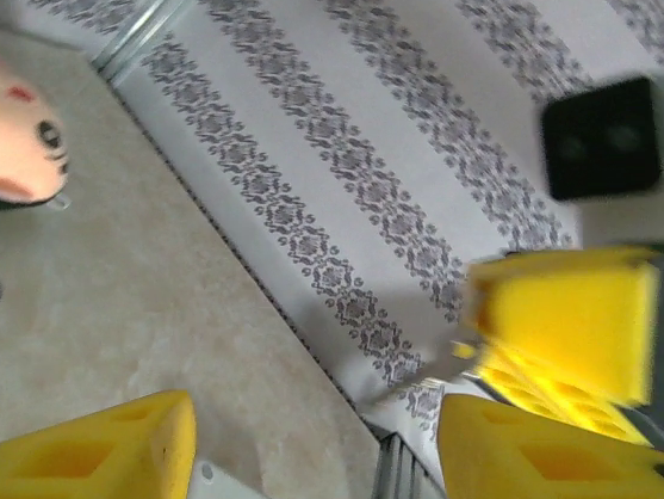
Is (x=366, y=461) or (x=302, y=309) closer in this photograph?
(x=366, y=461)

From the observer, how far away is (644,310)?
11.1 cm

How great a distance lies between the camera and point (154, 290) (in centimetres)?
46.8

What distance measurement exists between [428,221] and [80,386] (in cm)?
49.1

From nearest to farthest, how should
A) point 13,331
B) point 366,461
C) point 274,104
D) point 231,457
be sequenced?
point 13,331 → point 231,457 → point 366,461 → point 274,104

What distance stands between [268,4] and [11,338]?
570 millimetres

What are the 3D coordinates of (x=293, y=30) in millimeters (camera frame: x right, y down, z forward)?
(-56, -319, 672)

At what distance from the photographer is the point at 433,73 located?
64.2cm

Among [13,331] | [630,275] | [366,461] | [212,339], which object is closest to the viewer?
[630,275]

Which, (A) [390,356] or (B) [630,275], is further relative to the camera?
(A) [390,356]

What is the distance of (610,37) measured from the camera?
23.28 inches

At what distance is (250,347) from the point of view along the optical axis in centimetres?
54.9

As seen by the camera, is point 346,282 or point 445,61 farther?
point 346,282

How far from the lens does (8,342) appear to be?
308mm

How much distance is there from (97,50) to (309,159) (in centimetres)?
36.8

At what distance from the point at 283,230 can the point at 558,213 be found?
15.44 inches

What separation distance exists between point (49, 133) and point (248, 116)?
39.8 centimetres

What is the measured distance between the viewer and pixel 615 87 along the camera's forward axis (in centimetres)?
16.3

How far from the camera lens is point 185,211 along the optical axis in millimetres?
626

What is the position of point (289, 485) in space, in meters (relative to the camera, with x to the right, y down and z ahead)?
(-0.042, 0.228, 0.453)

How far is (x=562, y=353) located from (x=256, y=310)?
1.743ft

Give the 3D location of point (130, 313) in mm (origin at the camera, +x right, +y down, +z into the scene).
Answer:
(-184, 58, 421)

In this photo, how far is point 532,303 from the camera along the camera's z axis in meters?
0.113
